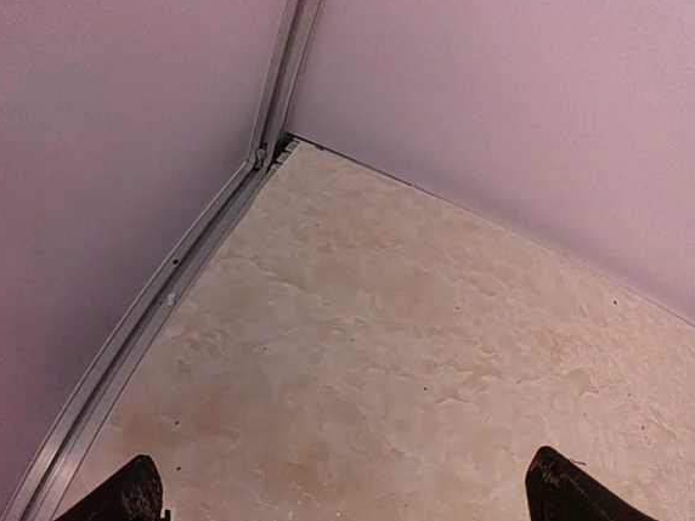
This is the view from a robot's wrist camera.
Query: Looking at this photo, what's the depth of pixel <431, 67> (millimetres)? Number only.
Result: 405
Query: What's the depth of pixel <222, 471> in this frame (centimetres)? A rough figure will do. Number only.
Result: 20
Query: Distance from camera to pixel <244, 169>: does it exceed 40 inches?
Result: No.
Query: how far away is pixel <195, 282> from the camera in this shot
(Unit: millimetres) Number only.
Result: 288
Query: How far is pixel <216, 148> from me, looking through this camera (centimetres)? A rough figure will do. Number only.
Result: 35
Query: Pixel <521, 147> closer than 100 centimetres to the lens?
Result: Yes.
